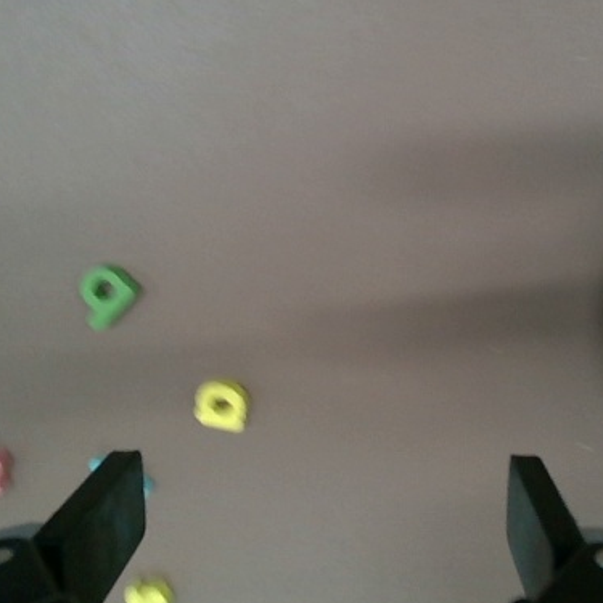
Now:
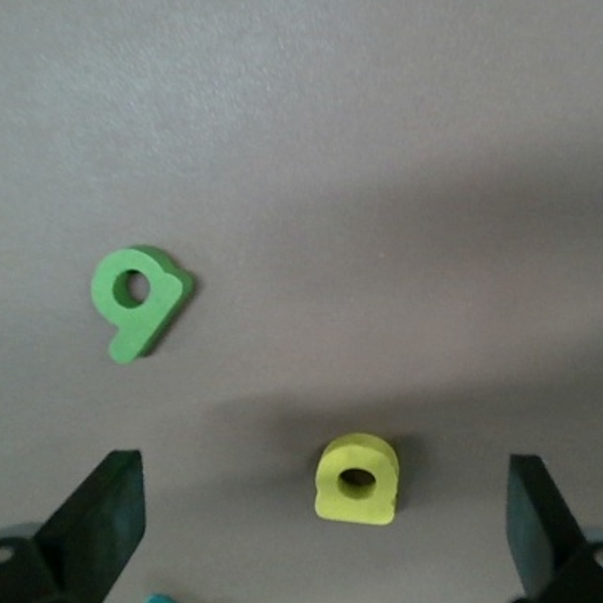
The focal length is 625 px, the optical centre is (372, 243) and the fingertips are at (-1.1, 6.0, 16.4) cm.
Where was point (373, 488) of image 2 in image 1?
[232, 411]
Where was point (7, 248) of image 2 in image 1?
[30, 255]
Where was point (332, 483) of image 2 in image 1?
[208, 406]
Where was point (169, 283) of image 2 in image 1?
[126, 291]
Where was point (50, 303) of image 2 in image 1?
[55, 290]
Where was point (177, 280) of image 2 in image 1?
[130, 289]
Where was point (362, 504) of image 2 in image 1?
[225, 419]
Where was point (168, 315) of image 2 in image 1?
[124, 307]
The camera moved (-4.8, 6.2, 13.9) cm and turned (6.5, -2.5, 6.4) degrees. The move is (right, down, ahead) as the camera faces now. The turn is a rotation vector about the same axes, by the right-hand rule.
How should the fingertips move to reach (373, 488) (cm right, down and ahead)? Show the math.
Same point in image 1: (232, 411)
Lens distortion: small
With the camera's turn undone = (232, 411) rotated by (-6.5, 2.5, -6.4) degrees = (280, 502)
Shift in x = 280 - 373 = -93 px
Pixels from centre = 280 - 372 = -92 px
Depth = (focal length * move right - pixels from centre * move ahead) / shift = (625 * (-4.8) - (-92) * 13.9) / (-93) = (-3000 - (-1278.8)) / (-93) = -1721.2 / (-93) = 18.5 cm
Right of the camera = (x - centre x) * depth / focal length = (373 - 372) * 18.5 / 625 = 0.0 cm
Down from the camera = (y - centre y) * depth / focal length = (488 - 243) * 18.5 / 625 = 7.3 cm
Offset = (right, down, depth) - fingertips = (0.0, 7.3, 18.5) - (-1.1, 6.0, 16.4) = (1.1, 1.3, 2.1) cm
Between the fingers? no
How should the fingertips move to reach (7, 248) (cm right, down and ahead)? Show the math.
Same point in image 1: (30, 255)
Lens distortion: small
With the camera's turn undone = (30, 255) rotated by (-6.5, 2.5, -6.4) degrees = (68, 362)
Shift in y = 362 - 248 = 114 px
Pixels from centre = 362 - 243 = 119 px
Depth = (focal length * move down - pixels from centre * move ahead) / shift = (625 * 6.2 - 119 * 13.9) / 114 = (3875 - 1654.1) / 114 = 2220.9 / 114 = 19.5 cm
Right of the camera: about -11.5 cm
Down from the camera: about 0.1 cm
Offset = (right, down, depth) - fingertips = (-11.5, 0.1, 19.5) - (-1.1, 6.0, 16.4) = (-10.4, -5.9, 3.1) cm
Between the fingers? no
